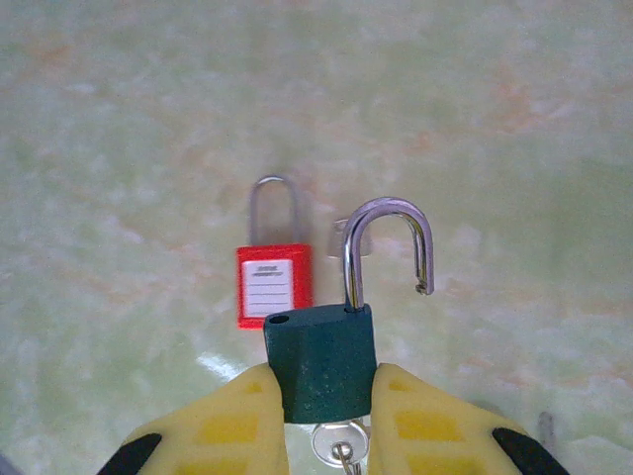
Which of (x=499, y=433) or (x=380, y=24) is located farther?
(x=380, y=24)

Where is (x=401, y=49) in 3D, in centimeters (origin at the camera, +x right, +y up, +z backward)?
(4.6, 10.6, -21.5)

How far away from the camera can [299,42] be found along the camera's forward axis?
23.4cm

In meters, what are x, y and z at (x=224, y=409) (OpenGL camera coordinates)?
(-0.017, -0.031, -0.070)

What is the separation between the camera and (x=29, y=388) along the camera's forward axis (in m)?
0.278

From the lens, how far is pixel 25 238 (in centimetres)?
29.1

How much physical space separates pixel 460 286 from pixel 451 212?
39 millimetres

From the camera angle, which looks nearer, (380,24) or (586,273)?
(586,273)

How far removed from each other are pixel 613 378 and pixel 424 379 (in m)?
0.084

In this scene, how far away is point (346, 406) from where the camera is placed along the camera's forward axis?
0.084 m

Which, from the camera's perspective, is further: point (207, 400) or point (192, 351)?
point (192, 351)

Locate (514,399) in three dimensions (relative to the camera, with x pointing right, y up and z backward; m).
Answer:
(0.095, -0.078, -0.186)

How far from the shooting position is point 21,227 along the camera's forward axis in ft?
0.961

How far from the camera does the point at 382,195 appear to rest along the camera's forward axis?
213 millimetres

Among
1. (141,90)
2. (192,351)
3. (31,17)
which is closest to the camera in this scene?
(192,351)

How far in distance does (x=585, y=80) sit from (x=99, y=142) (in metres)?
0.303

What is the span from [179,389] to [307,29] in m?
0.237

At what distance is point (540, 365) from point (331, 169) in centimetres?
14.7

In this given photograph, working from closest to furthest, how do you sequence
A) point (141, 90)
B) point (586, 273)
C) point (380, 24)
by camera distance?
point (586, 273), point (380, 24), point (141, 90)

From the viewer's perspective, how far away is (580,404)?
0.178m

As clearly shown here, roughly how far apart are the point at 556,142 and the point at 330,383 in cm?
17.5

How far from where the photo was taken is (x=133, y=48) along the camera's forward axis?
0.896 feet

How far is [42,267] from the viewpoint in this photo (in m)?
0.284
